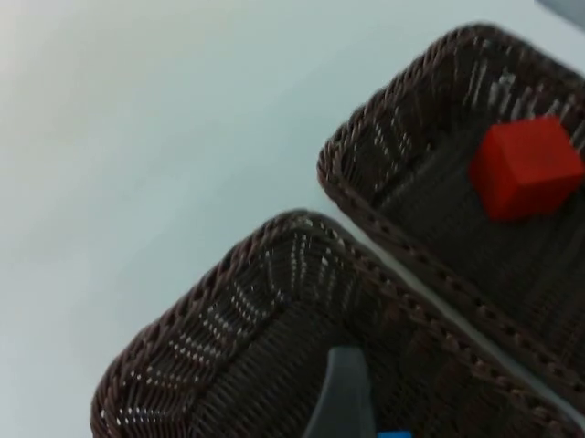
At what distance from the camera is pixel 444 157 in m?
0.43

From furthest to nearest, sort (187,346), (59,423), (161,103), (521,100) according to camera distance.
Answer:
(161,103), (521,100), (59,423), (187,346)

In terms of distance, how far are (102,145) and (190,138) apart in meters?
0.07

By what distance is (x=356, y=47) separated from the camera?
1.646ft

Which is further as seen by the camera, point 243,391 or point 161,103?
point 161,103

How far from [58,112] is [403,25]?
31.5cm

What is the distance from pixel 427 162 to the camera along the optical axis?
0.43 metres

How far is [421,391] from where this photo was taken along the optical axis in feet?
1.19

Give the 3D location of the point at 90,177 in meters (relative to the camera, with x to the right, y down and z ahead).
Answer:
(-0.162, -0.047, 0.454)

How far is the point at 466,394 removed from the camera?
33.5cm

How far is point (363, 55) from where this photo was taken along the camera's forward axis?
49.8 centimetres

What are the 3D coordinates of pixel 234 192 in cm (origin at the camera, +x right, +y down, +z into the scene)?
(-4.5, -3.4, 44.4)

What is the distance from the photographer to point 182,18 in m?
0.52

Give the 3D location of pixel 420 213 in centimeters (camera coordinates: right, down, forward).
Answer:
(9.6, -1.6, 41.1)

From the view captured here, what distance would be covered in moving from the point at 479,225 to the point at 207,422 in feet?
0.77

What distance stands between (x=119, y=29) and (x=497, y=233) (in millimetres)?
378

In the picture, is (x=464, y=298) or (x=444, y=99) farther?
(x=444, y=99)

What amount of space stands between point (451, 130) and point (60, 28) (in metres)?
0.36

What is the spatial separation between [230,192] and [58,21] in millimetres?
250

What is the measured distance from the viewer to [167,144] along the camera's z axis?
1.527 ft

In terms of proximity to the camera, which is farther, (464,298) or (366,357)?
(366,357)

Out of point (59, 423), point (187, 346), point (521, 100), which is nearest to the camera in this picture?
point (187, 346)

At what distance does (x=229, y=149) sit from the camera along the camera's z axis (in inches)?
18.17
